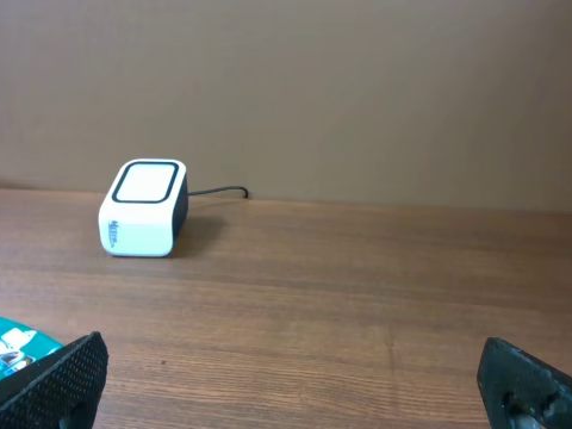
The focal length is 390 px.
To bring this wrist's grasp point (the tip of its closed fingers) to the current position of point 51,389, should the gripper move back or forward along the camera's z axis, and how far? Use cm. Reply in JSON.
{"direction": "back", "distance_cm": 2.0}

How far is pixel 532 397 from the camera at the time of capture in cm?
7.3

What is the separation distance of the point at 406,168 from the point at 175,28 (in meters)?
0.40

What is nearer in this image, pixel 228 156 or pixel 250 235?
pixel 250 235

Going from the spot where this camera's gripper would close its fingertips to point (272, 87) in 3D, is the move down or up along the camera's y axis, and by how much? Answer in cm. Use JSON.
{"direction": "up", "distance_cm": 22.0}

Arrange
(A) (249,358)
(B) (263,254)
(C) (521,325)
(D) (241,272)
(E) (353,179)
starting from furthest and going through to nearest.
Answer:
(E) (353,179)
(B) (263,254)
(D) (241,272)
(C) (521,325)
(A) (249,358)

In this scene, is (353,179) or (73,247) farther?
(353,179)

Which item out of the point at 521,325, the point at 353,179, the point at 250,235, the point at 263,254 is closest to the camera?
the point at 521,325

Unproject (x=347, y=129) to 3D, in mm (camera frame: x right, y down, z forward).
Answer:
(93, -129, 581)

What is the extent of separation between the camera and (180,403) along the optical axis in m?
0.29

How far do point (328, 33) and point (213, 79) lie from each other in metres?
0.18

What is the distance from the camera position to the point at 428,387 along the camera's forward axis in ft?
1.00

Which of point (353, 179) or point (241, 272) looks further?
point (353, 179)

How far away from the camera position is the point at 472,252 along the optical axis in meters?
0.49

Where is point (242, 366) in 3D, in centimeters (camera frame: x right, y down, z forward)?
(-3.6, 12.7, 32.3)

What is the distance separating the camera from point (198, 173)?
64.0cm

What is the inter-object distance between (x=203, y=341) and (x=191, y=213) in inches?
10.92

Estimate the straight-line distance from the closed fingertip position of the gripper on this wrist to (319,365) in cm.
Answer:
24.9

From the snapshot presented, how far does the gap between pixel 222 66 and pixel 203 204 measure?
0.21 m

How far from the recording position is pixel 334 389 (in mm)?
304

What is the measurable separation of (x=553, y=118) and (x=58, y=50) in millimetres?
727

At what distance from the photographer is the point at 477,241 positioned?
521 mm

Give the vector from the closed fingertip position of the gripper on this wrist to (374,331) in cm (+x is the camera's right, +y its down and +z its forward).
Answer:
(8.2, 7.6, 26.6)

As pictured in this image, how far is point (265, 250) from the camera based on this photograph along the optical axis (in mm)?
494

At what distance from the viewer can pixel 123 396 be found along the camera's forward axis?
0.30 metres

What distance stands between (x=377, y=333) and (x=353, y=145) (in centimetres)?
31.7

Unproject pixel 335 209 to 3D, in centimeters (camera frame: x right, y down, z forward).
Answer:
(7.8, -0.9, 60.9)
